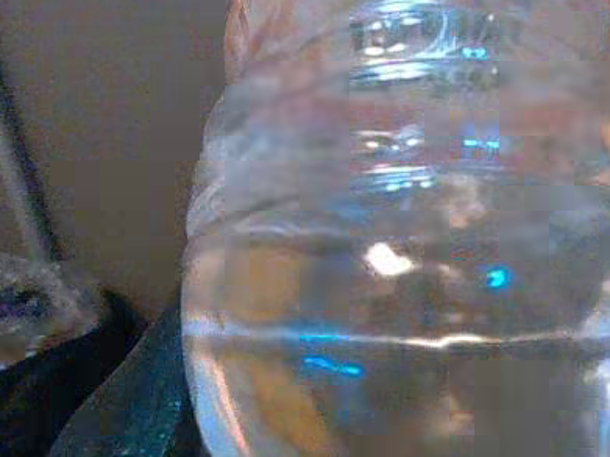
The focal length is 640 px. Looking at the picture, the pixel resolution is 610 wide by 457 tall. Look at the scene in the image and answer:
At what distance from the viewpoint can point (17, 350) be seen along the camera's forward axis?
915mm

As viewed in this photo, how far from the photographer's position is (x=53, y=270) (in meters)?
1.023

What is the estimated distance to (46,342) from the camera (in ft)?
3.046

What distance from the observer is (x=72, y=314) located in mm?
968

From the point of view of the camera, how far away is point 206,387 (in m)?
0.063

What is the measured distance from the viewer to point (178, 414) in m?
0.065

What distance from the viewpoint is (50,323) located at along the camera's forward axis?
0.953m

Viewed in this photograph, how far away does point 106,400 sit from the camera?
0.225 ft

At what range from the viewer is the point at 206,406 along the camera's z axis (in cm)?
6.4
